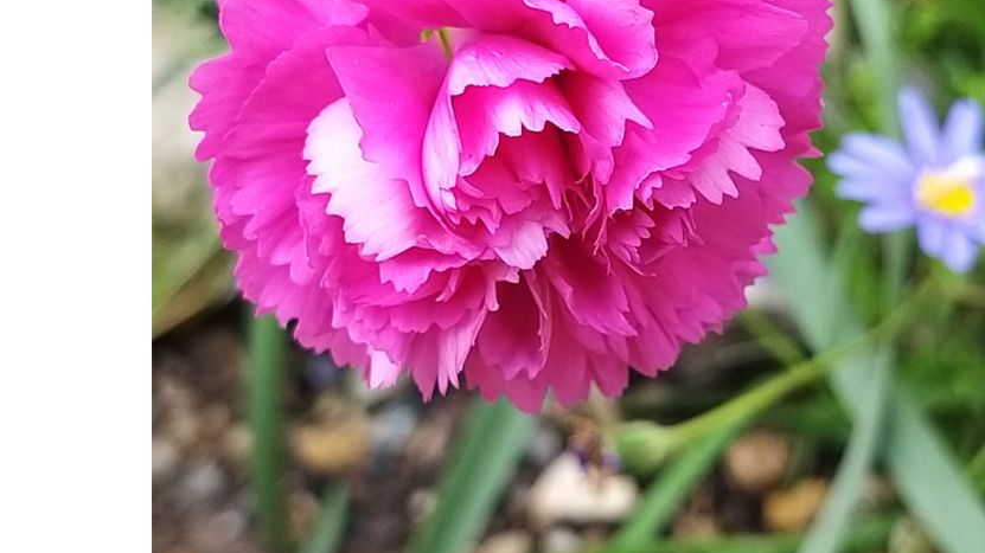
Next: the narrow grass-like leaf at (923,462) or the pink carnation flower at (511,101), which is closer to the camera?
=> It looks like the pink carnation flower is nearer.
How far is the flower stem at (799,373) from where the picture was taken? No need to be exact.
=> I'd estimate 0.20m.
